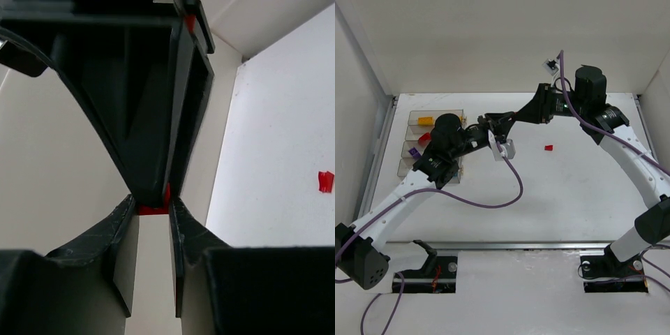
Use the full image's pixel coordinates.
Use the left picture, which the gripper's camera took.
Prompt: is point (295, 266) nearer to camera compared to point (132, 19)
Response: yes

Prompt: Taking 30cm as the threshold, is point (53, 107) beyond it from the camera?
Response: yes

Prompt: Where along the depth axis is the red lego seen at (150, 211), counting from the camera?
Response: ~12cm

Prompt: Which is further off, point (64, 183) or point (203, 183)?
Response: point (203, 183)

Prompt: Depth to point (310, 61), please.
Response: ~60cm

